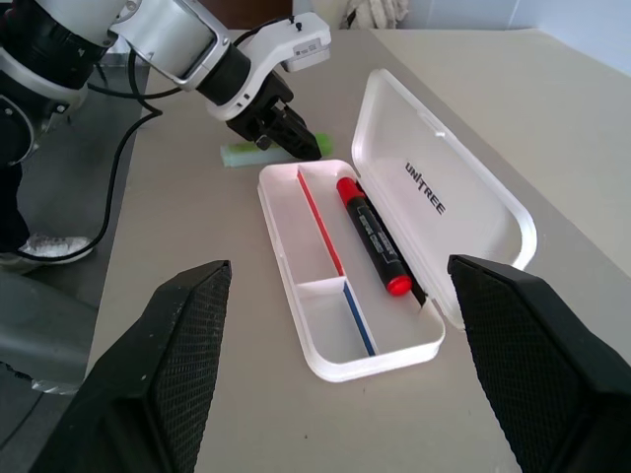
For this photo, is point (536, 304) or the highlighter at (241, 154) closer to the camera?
point (536, 304)
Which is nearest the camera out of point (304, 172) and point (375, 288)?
point (375, 288)
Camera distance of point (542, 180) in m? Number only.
0.398
